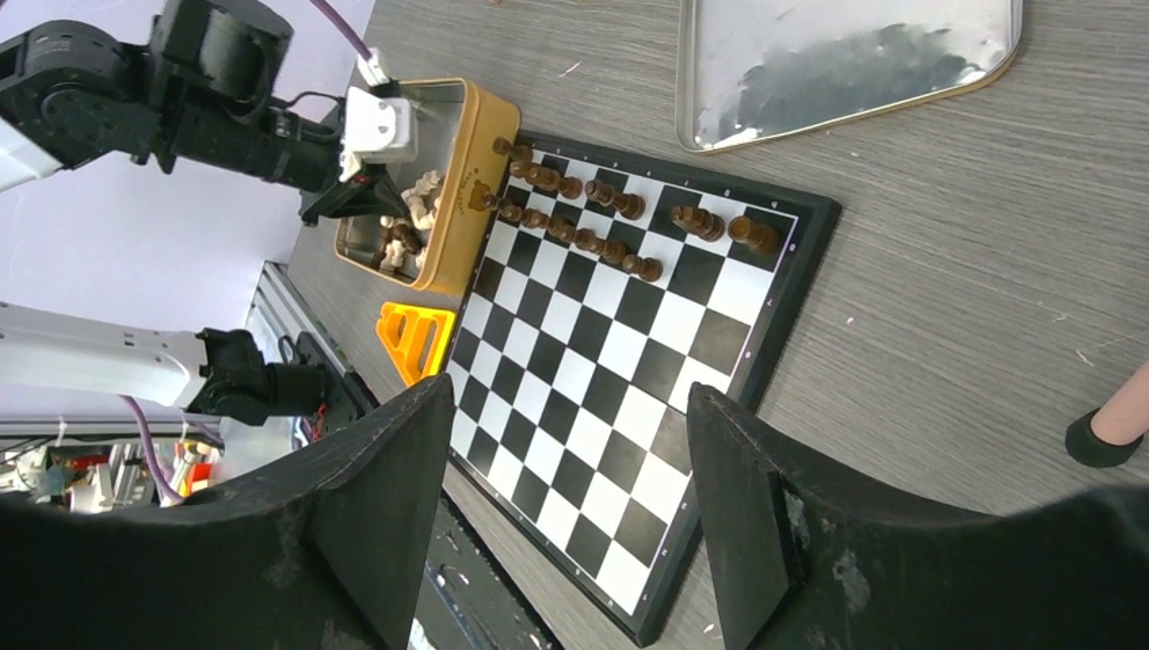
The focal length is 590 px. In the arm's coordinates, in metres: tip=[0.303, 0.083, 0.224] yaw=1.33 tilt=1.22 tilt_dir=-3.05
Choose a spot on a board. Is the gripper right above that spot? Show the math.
Board: pixel (584, 345)
Going straight down, the gripper lands at: (839, 424)
Gap right in the image ≈ -0.163 m
Gap up in the image ≈ 0.058 m
Image right, in the arm's axes = (cos(yaw), sin(yaw)) = (cos(1.33), sin(1.33)) = (0.238, 0.971)
Image up, in the arm's axes = (-sin(yaw), cos(yaw)) = (-0.971, 0.238)
Move = gap right × image right + gap up × image up = -0.163 × (0.238, 0.971) + 0.058 × (-0.971, 0.238) = (-0.095, -0.144) m
Target = tip + move = (0.303, 0.083) + (-0.095, -0.144) = (0.208, -0.061) m
Length of the move = √((-0.095)² + (-0.144)²) = 0.173 m
Lined up (within 0.02 m)? 0.173 ≥ 0.02, so no
